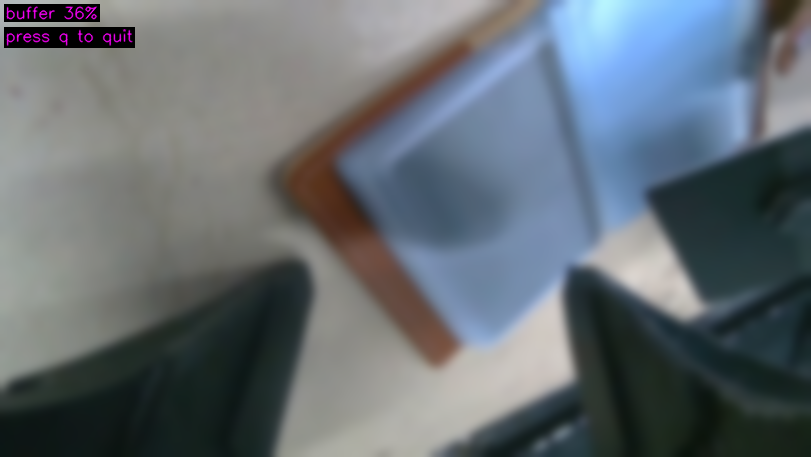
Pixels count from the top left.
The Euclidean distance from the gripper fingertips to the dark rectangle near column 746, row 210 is 9.0 centimeters.
